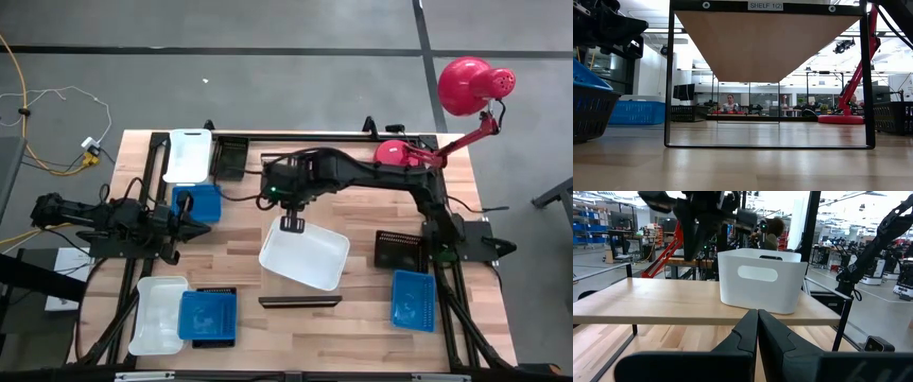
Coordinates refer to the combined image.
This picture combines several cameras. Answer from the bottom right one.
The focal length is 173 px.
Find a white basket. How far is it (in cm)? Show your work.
Position in the image: (759, 278)
Endpoints: (719, 277), (801, 284)
Size in pixels = sqrt((801 - 719)**2 + (284 - 277)**2) = 82 px
Physical size ~ 12.7 cm
Depth = focal length * physical size / size in pixels = 173 * 12.7 / 82 = 26.8 cm
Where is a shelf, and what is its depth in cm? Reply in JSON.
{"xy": [653, 303], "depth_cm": 28.2}
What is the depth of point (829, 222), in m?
3.958
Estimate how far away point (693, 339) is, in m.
0.421
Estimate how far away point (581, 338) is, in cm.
39.4
